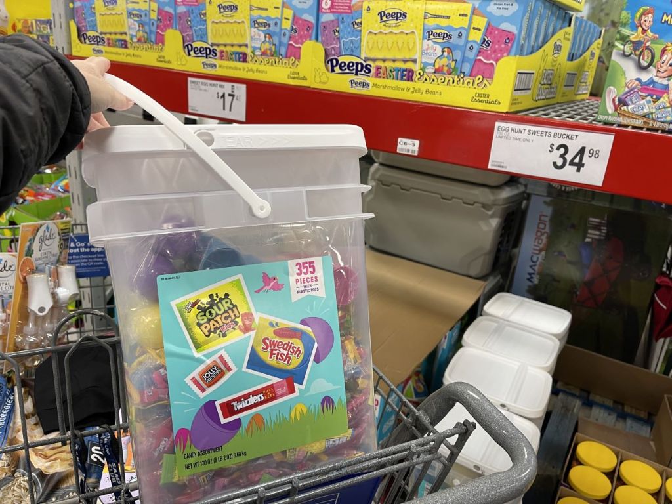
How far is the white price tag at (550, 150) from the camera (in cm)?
67.1
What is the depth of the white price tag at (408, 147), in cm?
78.3
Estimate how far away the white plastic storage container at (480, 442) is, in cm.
90.7
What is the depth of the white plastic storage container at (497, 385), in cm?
103.8
